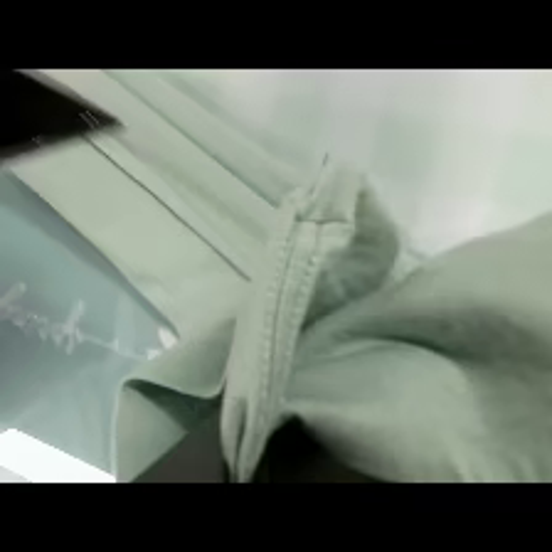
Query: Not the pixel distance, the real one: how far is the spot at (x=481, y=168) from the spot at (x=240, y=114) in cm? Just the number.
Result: 16.6
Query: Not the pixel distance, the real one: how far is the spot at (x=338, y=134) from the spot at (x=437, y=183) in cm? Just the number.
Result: 7.2
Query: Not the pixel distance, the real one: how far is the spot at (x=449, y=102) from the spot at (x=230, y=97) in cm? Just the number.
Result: 14.8
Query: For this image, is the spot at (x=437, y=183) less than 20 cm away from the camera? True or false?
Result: false
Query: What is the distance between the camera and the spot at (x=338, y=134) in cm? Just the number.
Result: 37.4
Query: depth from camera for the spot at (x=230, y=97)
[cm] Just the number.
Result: 40.2
